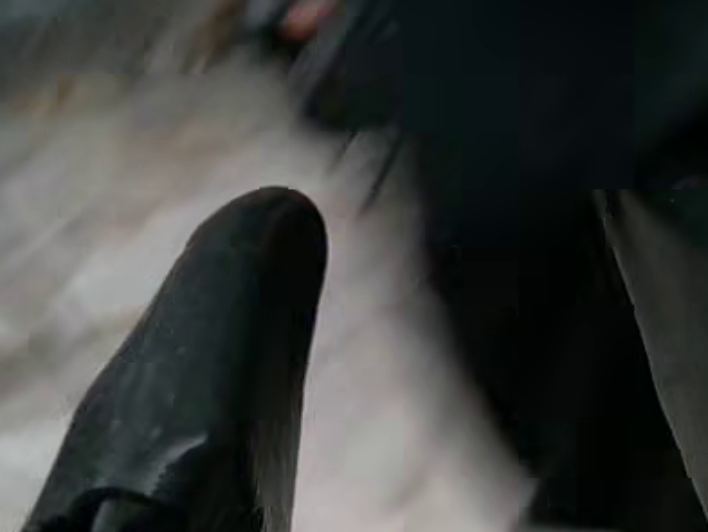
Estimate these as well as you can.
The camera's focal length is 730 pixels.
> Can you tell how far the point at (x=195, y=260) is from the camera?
7.3 cm
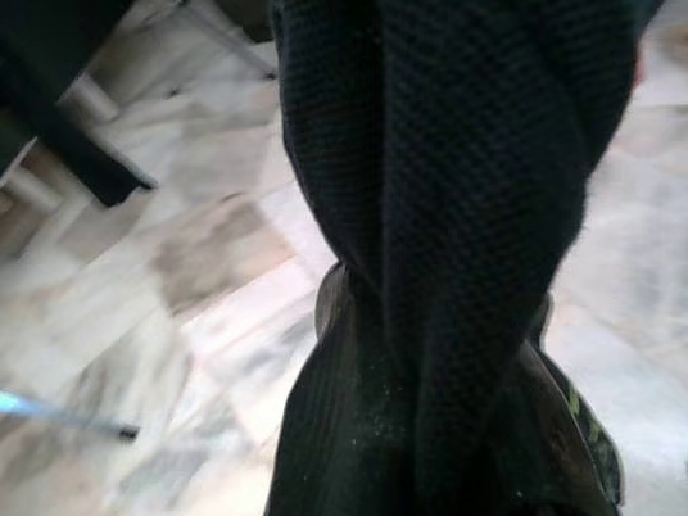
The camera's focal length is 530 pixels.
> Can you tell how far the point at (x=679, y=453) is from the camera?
69.1 cm
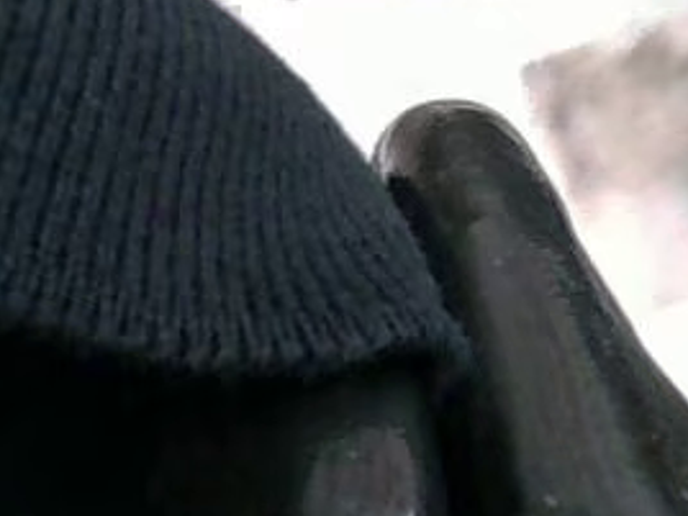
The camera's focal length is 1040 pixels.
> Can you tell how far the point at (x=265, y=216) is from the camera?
6.0 cm
